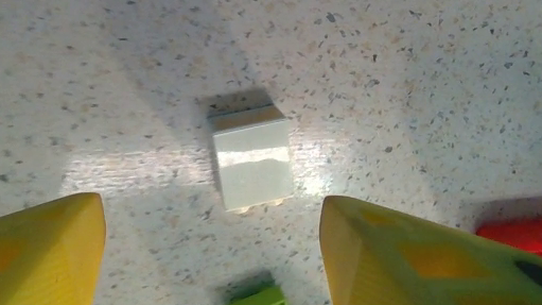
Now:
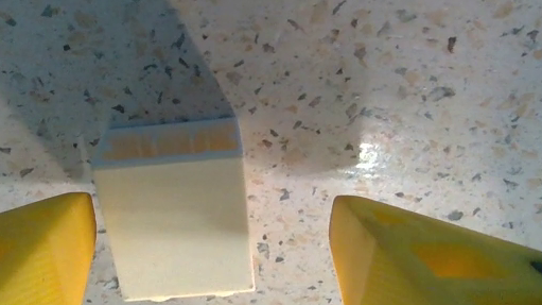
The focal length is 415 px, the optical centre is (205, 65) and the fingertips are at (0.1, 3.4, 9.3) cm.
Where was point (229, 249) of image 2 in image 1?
[276, 167]
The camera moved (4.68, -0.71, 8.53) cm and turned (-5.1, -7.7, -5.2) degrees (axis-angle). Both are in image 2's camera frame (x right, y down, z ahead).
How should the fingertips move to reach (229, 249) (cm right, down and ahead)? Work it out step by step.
Match in image 1: (276, 167)
Lens distortion: small
Corrected for the turn = (276, 167) rotated by (5.1, 7.7, 5.2) degrees = (325, 140)
Shift in y = 140 - 249 = -109 px
Pixels from centre = 140 - 65 = 75 px
Depth = (focal length × move down - pixels from centre × move ahead) / shift = (415 × (-0.71) - 75 × 8.53) / (-109) = (-294.65 - 639.75) / (-109) = -934.4 / (-109) = 8.6 cm
Right of the camera = (x - centre x) × depth / focal length = (229 - 205) × 8.6 / 415 = 0.5 cm
Down from the camera = (y - centre y) × depth / focal length = (249 - 65) × 8.6 / 415 = 3.8 cm
From the fingertips = (right, down, depth) - fingertips = (0.5, 3.8, 8.6) - (0.1, 3.4, 9.3) = (0.4, 0.4, -0.7) cm
Between the fingers? yes
